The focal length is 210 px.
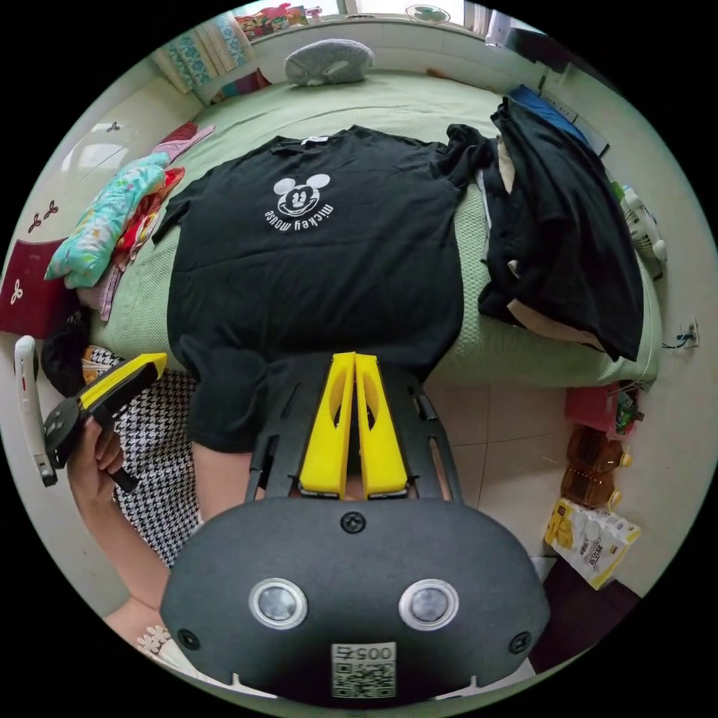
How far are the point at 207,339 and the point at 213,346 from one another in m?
0.024

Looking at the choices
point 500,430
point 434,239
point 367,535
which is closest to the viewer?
point 367,535

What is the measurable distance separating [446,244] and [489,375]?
242 millimetres

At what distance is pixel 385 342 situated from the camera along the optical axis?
32.4 cm

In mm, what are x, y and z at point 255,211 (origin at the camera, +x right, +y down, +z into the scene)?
(-231, -330, 352)

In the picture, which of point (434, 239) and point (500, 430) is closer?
point (434, 239)

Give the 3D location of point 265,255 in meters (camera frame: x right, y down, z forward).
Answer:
(-0.181, -0.203, 0.344)

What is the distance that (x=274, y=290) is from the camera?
338mm

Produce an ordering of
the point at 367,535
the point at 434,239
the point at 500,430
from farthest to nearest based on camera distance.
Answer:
1. the point at 500,430
2. the point at 434,239
3. the point at 367,535

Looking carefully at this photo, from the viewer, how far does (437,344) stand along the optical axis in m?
0.308

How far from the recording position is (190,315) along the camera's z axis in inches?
14.05

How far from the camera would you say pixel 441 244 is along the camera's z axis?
305 millimetres

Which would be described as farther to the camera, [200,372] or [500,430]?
[500,430]

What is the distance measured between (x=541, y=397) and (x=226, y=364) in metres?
1.227

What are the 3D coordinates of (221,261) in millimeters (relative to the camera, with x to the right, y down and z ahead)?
(-296, -213, 353)

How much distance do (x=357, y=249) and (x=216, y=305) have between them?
29.7cm

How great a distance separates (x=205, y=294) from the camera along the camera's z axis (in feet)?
1.166

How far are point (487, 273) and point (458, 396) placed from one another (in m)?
0.652

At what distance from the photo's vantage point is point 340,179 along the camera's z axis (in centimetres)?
34.4

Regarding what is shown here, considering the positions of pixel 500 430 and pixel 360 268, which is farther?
pixel 500 430

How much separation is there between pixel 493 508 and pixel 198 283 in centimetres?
139.6

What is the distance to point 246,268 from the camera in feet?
1.137

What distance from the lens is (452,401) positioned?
2.756 feet
